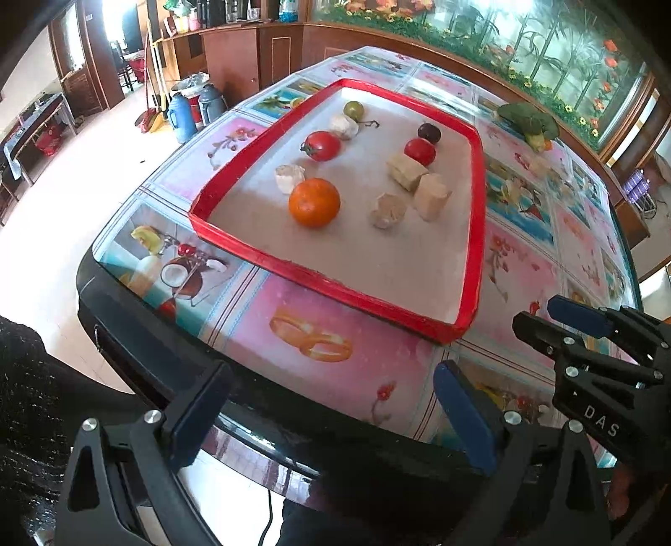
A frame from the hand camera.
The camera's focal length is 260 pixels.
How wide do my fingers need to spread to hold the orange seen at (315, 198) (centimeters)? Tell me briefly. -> 3.4 centimetres
